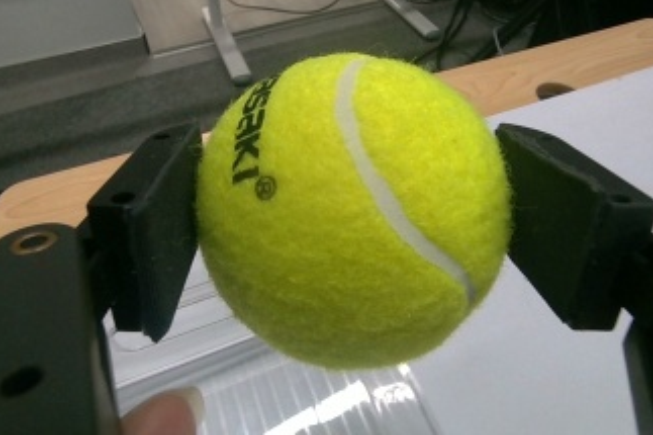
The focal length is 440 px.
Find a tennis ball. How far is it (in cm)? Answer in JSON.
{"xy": [352, 189], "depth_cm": 6.3}
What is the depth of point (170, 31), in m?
1.836
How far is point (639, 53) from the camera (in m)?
0.539
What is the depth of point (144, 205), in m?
0.072
